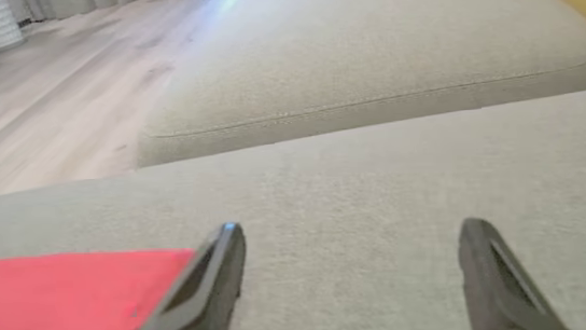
Question: depth of the spot at pixel (329, 142)
Roughly is fine.
Answer: About 15 inches from the camera.

Question: Please compare the spot at pixel (393, 174) and the spot at pixel (402, 117) and say which is nearer to the camera.
Answer: The nearer one is the spot at pixel (393, 174).

Question: How far away from the viewer does the spot at pixel (526, 36) sit? Roughly is fine.
Answer: About 22 inches from the camera.

Question: Work out how far the spot at pixel (139, 43) is from the camera's viewpoint. Roughly is fine.
Answer: 103 inches from the camera.

Question: I'd like the distance from the camera to the spot at pixel (378, 14). Roughly is fine.
Answer: Roughly 27 inches from the viewpoint.

